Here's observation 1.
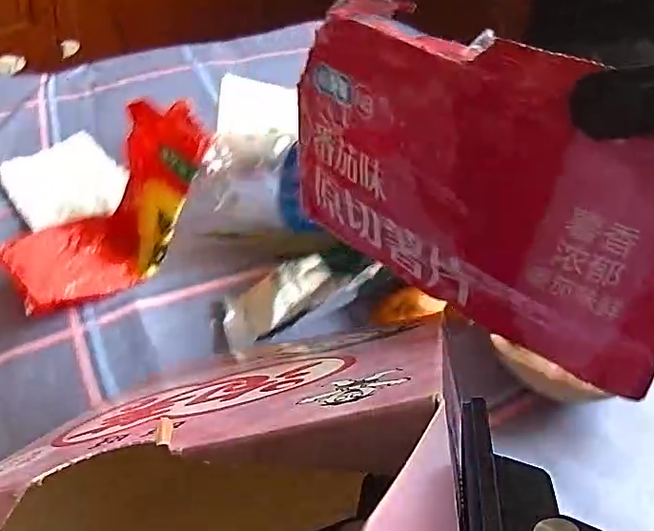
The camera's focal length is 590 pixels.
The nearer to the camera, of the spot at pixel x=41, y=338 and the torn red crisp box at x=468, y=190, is the torn red crisp box at x=468, y=190.
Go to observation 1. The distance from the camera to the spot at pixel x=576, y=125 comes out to 14.8 cm.
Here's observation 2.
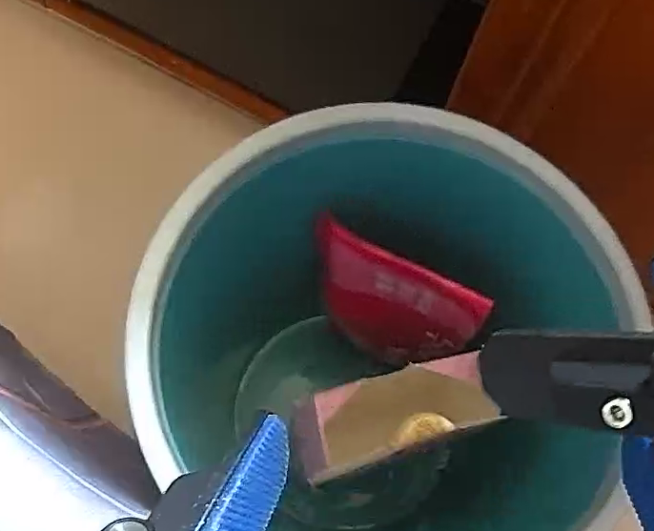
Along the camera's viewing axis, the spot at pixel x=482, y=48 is 41.6 cm out.
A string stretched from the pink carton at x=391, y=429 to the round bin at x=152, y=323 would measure 13.3 cm.
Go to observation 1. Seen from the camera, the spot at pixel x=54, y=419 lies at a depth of 30.7 cm.
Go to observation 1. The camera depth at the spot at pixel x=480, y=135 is 18.0 cm.
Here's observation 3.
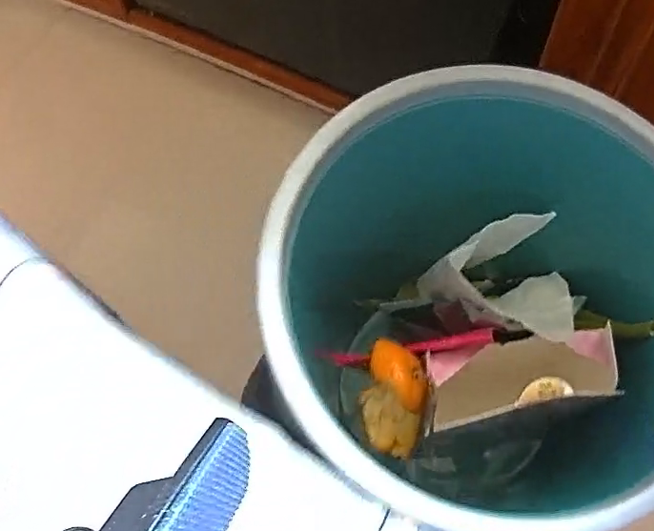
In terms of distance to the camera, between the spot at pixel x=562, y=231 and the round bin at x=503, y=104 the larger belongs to the spot at pixel x=562, y=231.
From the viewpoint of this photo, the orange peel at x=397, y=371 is 28.4 cm away.
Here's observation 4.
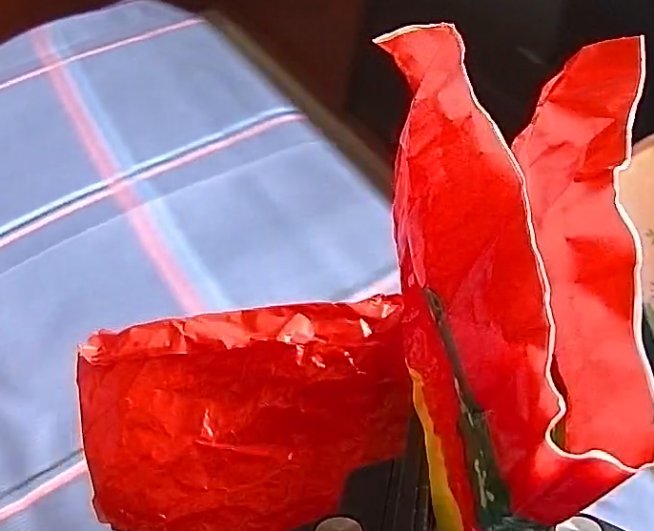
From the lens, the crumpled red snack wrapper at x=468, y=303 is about 6.9 cm away.
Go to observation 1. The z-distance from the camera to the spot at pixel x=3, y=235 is 41.2 cm.
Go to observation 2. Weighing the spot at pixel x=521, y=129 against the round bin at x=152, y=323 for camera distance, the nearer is the round bin at x=152, y=323.
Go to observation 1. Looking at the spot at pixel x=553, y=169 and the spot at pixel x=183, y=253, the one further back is the spot at pixel x=183, y=253.
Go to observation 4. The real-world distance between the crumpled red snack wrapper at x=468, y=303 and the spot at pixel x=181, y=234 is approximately 28.2 cm.
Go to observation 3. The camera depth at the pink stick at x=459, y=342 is 30.1 cm.
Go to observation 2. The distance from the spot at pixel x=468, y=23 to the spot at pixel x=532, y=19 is 5.6 cm.
